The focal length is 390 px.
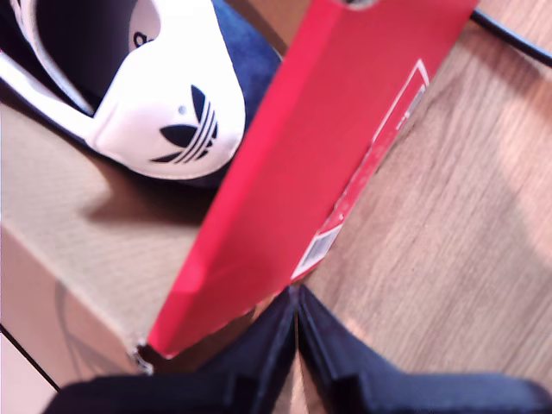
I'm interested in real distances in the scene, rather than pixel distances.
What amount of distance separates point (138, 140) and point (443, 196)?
0.396ft

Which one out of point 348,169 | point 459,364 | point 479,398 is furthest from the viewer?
point 459,364

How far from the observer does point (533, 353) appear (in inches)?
6.13

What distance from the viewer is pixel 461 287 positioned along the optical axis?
0.165 meters

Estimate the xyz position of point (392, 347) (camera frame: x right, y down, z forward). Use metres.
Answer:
(0.048, 0.060, 0.179)

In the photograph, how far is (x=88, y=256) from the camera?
10.4cm

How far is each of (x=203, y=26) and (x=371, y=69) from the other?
0.055 meters

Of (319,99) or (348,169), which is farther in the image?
(348,169)

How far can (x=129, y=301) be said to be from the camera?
0.098 metres

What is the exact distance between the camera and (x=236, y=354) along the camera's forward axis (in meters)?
0.087

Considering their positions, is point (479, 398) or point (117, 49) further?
point (117, 49)

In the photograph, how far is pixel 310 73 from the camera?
6.9cm

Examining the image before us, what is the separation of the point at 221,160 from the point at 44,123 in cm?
7.6

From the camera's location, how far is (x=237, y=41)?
0.418 feet

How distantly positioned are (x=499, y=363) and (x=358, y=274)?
0.067 meters

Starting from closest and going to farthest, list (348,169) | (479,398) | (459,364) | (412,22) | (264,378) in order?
(479,398)
(264,378)
(412,22)
(348,169)
(459,364)

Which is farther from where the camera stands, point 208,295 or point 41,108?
point 41,108

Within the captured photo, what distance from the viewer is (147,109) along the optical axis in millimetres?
110

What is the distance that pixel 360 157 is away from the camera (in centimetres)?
13.5

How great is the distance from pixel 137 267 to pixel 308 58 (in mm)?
75

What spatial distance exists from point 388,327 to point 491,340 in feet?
0.135

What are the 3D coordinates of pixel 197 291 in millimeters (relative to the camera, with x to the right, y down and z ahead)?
(-18, 16, 82)

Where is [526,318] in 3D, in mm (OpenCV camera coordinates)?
(96, 41, 156)
